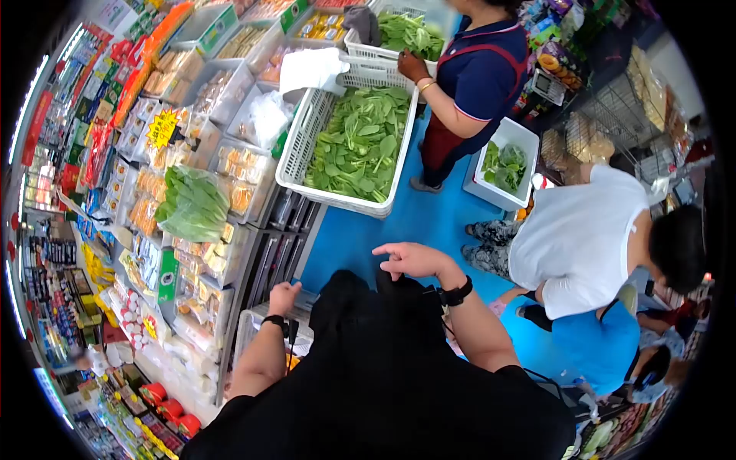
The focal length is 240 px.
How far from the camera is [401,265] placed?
1.568 ft

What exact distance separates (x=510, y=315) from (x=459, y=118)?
1.646 m

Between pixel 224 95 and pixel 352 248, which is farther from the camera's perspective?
pixel 352 248

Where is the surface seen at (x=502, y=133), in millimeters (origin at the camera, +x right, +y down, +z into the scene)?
(1075, -664, 1479)

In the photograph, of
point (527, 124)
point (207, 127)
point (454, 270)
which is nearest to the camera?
point (454, 270)

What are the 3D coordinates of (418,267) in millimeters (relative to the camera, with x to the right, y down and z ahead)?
(112, 94, 458)

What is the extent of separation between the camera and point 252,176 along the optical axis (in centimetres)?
85.3

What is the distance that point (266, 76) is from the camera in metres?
0.865

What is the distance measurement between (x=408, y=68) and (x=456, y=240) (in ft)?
4.176

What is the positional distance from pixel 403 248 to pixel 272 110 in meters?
0.742

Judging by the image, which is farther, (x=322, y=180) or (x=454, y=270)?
(x=322, y=180)

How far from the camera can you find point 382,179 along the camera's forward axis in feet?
3.097

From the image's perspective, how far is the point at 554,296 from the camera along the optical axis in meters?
0.476

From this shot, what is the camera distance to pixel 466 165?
151.8 cm

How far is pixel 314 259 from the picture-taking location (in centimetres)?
169.1

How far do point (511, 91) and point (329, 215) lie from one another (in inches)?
54.61

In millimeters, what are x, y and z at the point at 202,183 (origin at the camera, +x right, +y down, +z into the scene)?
(-575, -133, 695)

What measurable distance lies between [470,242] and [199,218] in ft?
5.398

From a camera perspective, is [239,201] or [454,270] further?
[239,201]

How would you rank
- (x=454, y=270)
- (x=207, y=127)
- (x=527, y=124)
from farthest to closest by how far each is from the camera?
(x=527, y=124) > (x=207, y=127) > (x=454, y=270)

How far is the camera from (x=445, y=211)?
1627 millimetres

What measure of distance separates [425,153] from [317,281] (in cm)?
117.3

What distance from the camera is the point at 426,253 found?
46.5 centimetres
